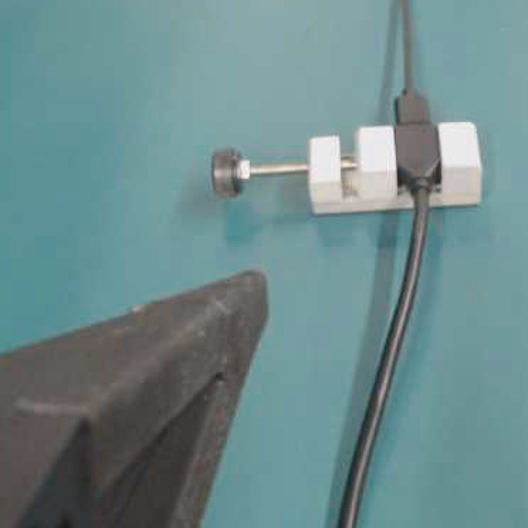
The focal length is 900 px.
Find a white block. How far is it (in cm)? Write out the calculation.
Pixel: (376, 158)
Endpoints: (375, 126), (377, 198)
Apparent span = √((377 - 375)² + (198 - 126)²) = 72 px
Physical span ≈ 2.9 cm
Distance from the camera = focal length × physical span / apparent span = 900 × 2.9 / 72 = 36.2 cm
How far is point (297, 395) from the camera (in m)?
0.302
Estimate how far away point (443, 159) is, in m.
0.336
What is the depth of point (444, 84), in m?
0.404
